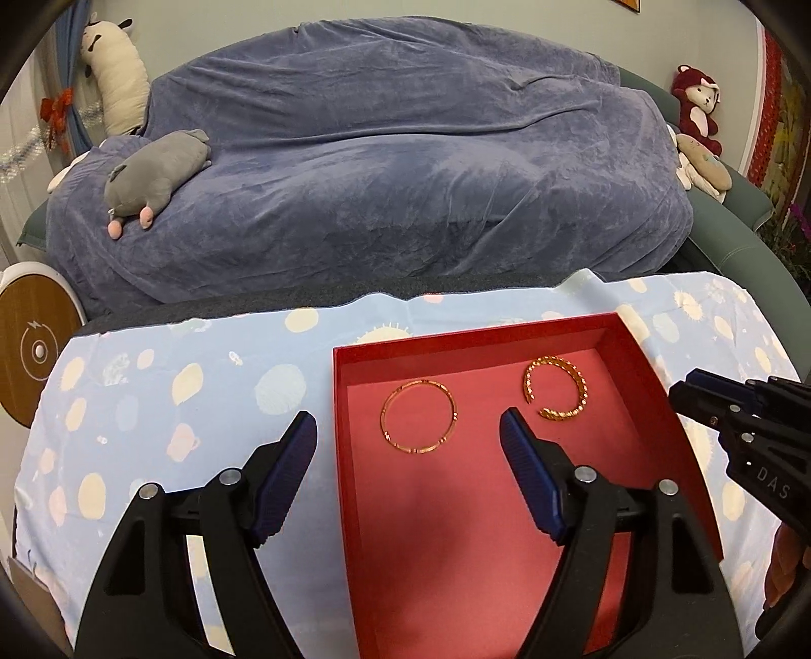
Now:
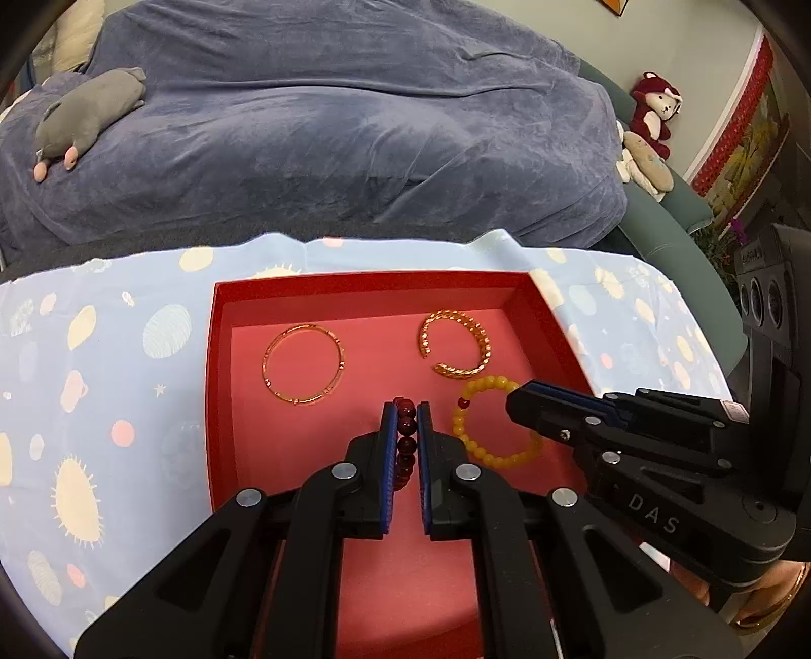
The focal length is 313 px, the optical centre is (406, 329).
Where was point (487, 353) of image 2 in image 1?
[584, 393]
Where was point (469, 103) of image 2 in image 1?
[528, 133]
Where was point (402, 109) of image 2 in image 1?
[468, 150]
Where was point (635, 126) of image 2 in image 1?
[685, 126]
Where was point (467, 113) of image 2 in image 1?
[529, 145]
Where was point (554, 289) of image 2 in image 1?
[640, 322]
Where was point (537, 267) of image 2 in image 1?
[622, 303]
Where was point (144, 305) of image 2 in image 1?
[253, 364]
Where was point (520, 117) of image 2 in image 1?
[579, 141]
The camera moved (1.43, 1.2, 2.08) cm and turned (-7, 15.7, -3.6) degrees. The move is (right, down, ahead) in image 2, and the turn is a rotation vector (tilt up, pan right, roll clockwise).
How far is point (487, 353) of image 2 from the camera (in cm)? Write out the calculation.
Same point in image 1: (584, 393)
Lens distortion: too large to triangulate
Depth by eye ≈ 24.1 cm
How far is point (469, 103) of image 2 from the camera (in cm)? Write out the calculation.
Same point in image 1: (528, 133)
Lens distortion: too large to triangulate
Depth by eye ≈ 86.2 cm
